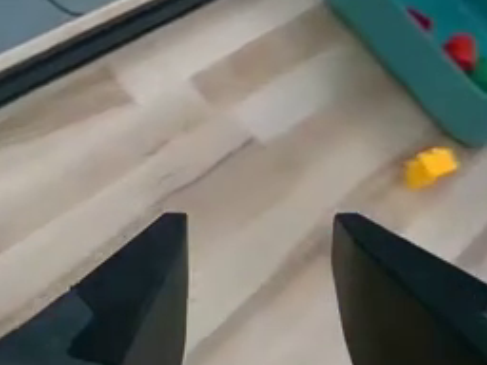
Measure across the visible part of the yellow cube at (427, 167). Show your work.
True size ≈ 4.7 cm
Opposite edges: (404, 179), (453, 154)
Size in the image = √((453 - 404)² + (179 - 154)²) = 55 px
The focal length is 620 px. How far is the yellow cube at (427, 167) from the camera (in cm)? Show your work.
Depth = focal length × true size / size in the image = 620 × 4.7 / 55 = 53.0 cm
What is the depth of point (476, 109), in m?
0.54
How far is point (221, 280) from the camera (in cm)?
46.4
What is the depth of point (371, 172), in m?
0.55
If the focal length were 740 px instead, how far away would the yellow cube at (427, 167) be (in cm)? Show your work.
Depth = focal length × true size / size in the image = 740 × 4.7 / 55 = 63.2 cm
